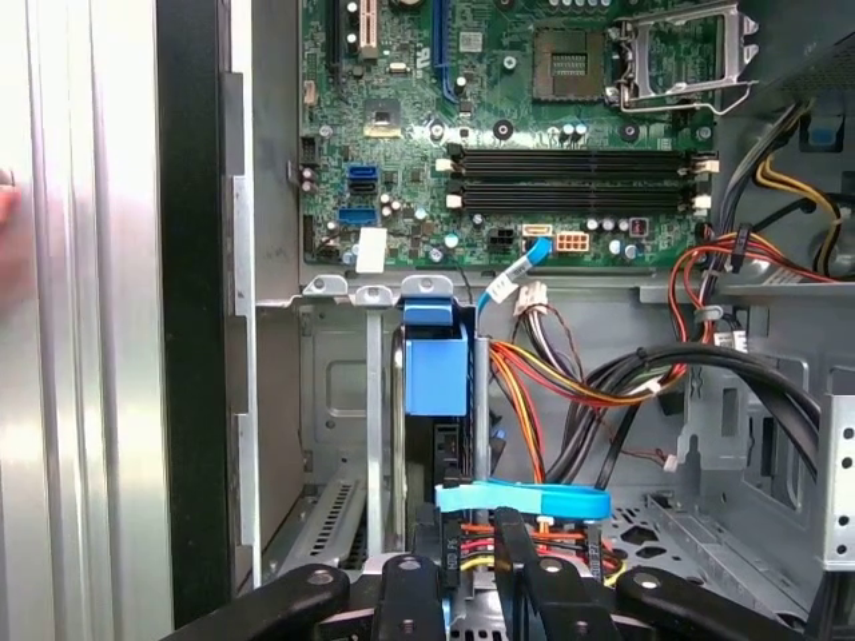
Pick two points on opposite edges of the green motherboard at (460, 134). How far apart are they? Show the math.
Physical size ≈ 24.4 cm
Endpoints: (301, 134), (714, 134)
Size in the image = 714 − 301 = 413 px
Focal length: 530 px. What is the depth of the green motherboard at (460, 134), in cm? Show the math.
Distance = focal length × physical size ÷ size in the image = 530 × 24.4 ÷ 413 = 31.3 cm
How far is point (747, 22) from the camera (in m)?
0.282
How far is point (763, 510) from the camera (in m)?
0.265
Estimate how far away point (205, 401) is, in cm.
16.5
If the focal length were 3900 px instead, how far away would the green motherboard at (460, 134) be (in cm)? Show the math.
Distance = focal length × physical size ÷ size in the image = 3900 × 24.4 ÷ 413 = 230.4 cm
